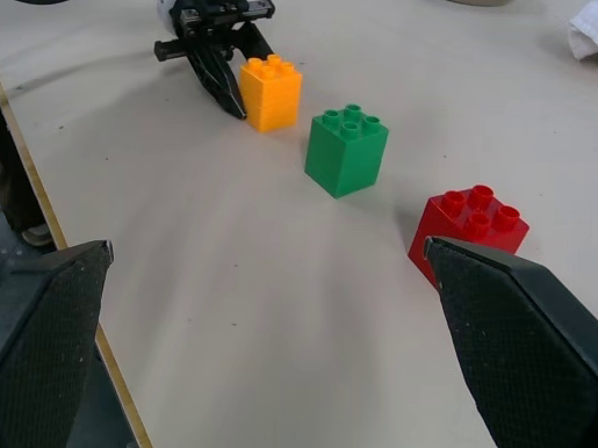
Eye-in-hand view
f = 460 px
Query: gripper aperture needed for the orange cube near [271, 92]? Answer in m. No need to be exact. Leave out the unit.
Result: 0.04
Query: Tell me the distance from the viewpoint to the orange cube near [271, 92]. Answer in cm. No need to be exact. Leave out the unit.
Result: 31
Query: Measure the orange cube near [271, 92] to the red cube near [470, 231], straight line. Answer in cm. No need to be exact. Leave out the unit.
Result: 16
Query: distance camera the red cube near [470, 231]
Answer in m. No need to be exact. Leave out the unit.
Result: 0.20
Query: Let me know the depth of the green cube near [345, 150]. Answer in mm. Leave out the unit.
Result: 249
